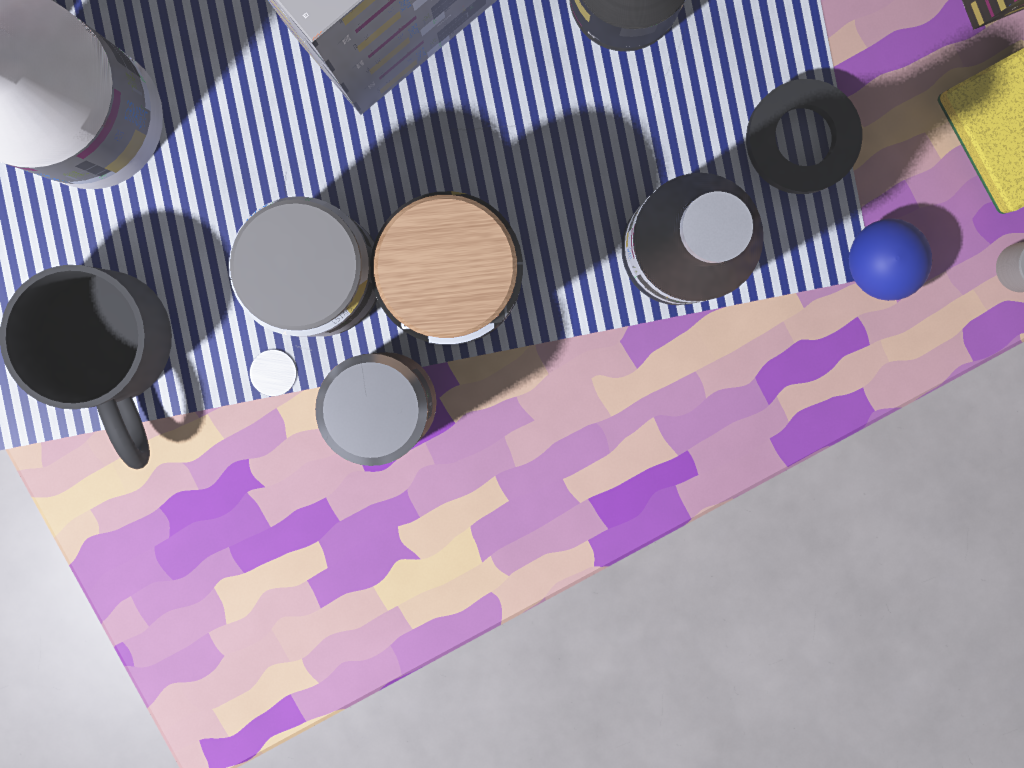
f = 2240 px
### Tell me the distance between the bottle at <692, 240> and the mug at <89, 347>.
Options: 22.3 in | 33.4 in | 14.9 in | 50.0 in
14.9 in

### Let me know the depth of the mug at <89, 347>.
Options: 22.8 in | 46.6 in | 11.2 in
46.6 in

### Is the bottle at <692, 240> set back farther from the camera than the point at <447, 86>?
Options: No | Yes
No

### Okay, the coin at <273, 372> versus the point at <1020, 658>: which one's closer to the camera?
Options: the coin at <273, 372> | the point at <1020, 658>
the coin at <273, 372>

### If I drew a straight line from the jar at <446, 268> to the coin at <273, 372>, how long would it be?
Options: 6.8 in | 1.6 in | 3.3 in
6.8 in

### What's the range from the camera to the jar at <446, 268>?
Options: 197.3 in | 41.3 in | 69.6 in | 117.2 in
41.3 in

